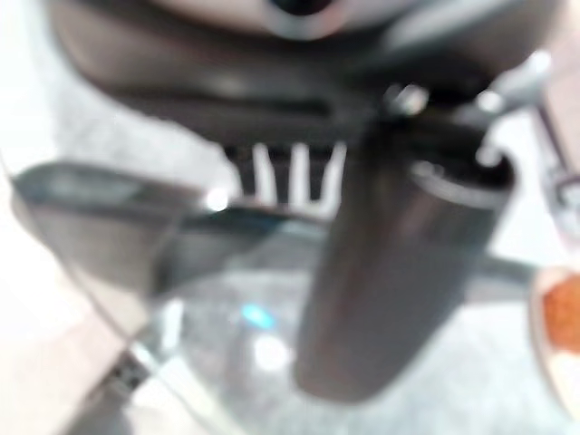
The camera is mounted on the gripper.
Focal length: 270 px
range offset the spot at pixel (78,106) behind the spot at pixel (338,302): 375 millimeters.
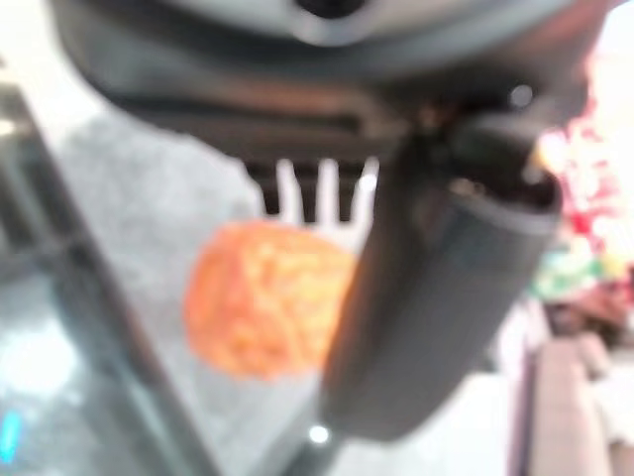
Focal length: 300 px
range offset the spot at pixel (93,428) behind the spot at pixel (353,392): 59 millimeters.
